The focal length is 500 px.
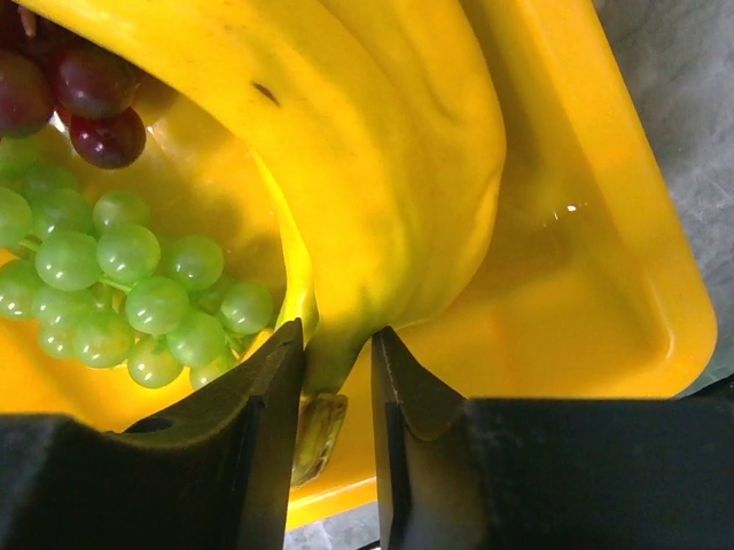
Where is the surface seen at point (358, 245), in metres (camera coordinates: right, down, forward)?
(-0.002, -0.007, 0.115)

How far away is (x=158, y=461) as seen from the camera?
0.145ft

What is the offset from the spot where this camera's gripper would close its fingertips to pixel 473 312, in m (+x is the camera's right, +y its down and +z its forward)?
(0.046, -0.005, 0.027)

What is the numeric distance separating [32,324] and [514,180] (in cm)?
20.3

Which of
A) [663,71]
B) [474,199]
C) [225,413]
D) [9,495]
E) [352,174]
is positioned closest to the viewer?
[9,495]

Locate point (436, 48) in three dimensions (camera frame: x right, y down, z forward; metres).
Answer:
(0.016, -0.051, 0.112)

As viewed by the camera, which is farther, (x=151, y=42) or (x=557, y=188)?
(x=557, y=188)

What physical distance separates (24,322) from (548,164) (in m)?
0.215

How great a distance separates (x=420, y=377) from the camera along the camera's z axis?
0.098 m

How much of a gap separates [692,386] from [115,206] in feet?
0.706

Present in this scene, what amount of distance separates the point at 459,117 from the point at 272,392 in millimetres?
76

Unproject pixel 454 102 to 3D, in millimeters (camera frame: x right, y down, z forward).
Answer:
(21, -41, 118)

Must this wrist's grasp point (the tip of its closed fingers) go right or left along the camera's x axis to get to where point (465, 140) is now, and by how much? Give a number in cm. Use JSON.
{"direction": "right", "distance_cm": 3.2}

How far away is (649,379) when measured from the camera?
4.85 inches

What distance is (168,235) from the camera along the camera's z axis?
0.609 feet

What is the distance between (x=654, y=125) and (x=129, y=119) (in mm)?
160

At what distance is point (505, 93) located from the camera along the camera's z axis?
0.468ft

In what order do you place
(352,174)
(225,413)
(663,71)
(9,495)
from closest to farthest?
(9,495)
(225,413)
(352,174)
(663,71)

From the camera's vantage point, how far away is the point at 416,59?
0.362 ft

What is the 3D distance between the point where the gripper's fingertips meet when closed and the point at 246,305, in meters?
0.036

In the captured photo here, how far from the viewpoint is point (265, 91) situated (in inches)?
3.65

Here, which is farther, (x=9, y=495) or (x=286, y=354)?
(x=286, y=354)

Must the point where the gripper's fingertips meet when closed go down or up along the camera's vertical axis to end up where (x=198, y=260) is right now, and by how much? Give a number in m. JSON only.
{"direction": "up", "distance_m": 0.023}

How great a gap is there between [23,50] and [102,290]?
0.073 meters

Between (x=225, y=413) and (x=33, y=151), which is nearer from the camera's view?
(x=225, y=413)

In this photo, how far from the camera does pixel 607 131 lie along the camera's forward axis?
0.100 metres

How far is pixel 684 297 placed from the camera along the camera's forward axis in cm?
11.3
